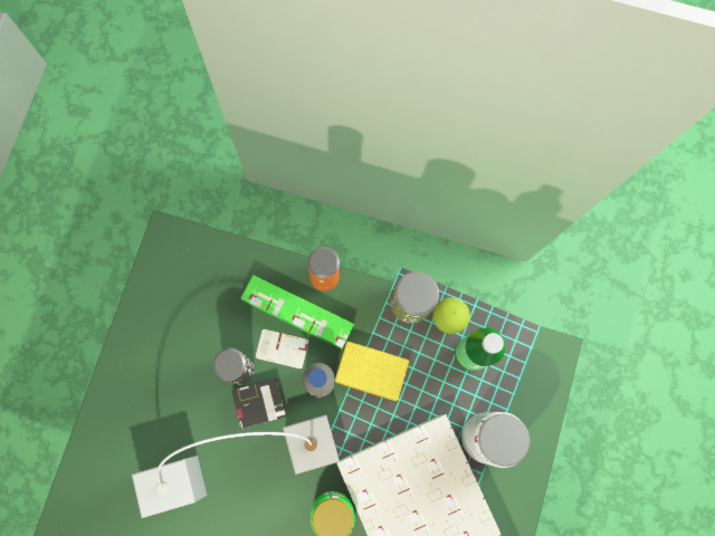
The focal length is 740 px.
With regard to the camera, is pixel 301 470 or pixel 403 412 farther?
pixel 403 412

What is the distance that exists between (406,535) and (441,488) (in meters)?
0.096

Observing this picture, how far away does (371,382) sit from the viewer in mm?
1289

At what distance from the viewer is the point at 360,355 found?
129.8 centimetres

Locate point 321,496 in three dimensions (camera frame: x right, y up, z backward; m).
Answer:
(-0.061, -0.385, -1.251)

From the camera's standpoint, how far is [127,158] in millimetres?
2175

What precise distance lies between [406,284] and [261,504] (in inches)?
17.87

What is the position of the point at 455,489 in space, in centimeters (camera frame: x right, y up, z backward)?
(16.1, -36.6, -123.9)

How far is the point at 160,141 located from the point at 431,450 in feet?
4.468

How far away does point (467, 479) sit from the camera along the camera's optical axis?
4.077ft

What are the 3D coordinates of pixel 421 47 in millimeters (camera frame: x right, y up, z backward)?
(100, 344, -1167)

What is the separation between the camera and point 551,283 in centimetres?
213.9

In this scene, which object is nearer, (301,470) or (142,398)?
(301,470)

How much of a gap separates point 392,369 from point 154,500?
1.471ft

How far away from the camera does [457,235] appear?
2.086m

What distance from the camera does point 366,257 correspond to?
7.012 ft

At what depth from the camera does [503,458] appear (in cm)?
116.4

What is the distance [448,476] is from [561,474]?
910 millimetres

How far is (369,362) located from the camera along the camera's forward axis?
1296mm

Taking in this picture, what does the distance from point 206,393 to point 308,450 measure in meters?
0.223
